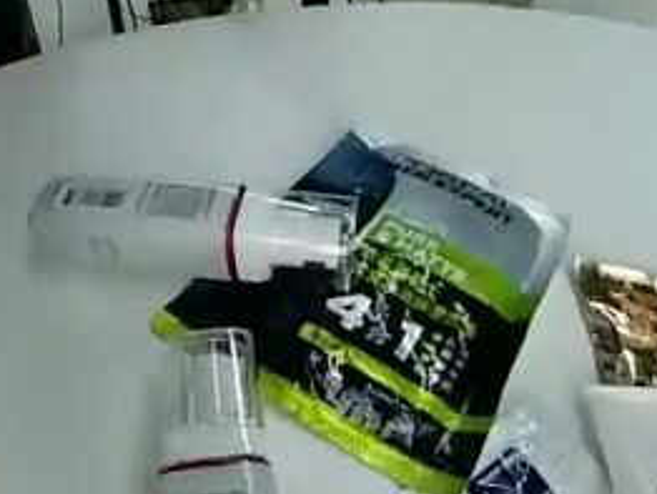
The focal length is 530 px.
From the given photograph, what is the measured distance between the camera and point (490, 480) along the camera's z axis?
14.2 centimetres

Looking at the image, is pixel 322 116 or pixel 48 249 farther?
pixel 322 116

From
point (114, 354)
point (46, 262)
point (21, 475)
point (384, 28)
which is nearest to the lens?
point (21, 475)

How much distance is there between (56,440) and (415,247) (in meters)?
0.148

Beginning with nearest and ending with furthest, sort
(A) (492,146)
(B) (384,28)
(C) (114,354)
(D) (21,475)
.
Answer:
(D) (21,475), (C) (114,354), (A) (492,146), (B) (384,28)

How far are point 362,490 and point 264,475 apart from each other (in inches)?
1.58

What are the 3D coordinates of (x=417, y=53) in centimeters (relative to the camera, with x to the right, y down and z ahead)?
(7.0, -14.5, 37.5)

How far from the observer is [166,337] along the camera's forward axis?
0.171 meters

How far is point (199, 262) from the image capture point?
7.09 inches

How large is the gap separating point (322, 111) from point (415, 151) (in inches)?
2.36

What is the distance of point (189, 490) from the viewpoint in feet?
0.348

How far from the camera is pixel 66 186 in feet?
0.604

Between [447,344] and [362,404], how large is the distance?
3.9 cm

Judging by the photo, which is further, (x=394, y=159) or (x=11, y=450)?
(x=394, y=159)

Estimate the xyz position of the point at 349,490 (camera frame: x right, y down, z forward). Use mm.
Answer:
(8, 68, 138)

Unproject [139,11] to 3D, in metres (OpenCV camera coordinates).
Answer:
(-0.578, -0.804, 1.547)

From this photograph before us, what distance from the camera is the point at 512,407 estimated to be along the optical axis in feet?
0.530

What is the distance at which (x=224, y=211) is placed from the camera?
0.571 feet

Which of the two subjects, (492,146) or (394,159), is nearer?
(394,159)

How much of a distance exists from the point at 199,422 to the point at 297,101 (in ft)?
0.725

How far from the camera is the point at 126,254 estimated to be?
0.181 m

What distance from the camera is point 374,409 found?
0.514ft

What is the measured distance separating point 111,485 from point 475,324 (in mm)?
133
